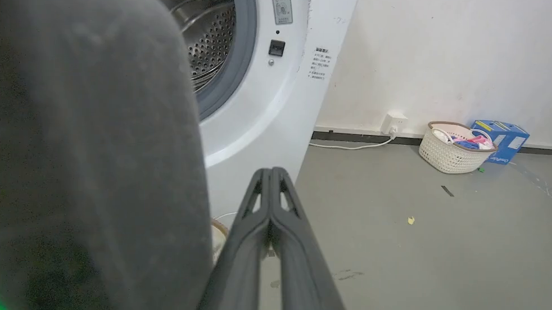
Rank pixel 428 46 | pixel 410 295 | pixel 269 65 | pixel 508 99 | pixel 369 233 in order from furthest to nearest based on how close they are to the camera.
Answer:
pixel 508 99 > pixel 428 46 > pixel 369 233 > pixel 410 295 > pixel 269 65

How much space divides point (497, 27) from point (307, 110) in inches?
43.98

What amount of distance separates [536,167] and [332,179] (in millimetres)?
1310

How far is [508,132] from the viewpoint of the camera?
1266 millimetres

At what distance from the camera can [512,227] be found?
38.17 inches

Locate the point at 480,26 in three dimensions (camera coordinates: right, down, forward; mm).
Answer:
(801, -506, 1048)

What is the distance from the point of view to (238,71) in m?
0.418

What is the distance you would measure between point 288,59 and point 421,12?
829mm

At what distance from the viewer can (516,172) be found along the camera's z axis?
134.6cm

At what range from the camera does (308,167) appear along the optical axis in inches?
40.29

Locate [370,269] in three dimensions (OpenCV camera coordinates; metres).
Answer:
(0.248, 0.304, 0.712)

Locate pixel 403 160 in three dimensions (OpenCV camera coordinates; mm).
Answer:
(569, 28, 1225)

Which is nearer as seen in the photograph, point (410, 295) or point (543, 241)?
point (410, 295)

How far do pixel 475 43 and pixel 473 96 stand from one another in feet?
0.855

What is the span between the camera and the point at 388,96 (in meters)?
1.164

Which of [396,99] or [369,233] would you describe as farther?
[396,99]

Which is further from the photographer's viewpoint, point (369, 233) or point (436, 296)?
point (369, 233)

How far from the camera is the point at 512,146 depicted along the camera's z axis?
131.8cm

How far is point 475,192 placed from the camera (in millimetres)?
1127

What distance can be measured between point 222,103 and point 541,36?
1462 millimetres

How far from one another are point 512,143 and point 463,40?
0.625 m

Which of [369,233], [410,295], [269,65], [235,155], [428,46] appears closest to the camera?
[269,65]

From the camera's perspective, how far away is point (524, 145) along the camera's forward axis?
4.994 feet
